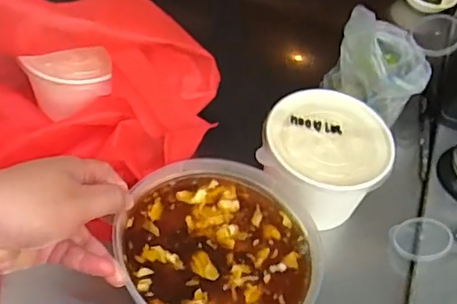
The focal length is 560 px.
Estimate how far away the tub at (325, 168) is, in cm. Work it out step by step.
Edge pixels: (281, 99), (366, 195)
Physical span ≈ 11.5 cm
Span in pixels = √((366 − 281)² + (195 − 99)²) = 128 px
Distance = focal length × physical span / span in pixels = 560 × 11.5 / 128 = 50.3 cm
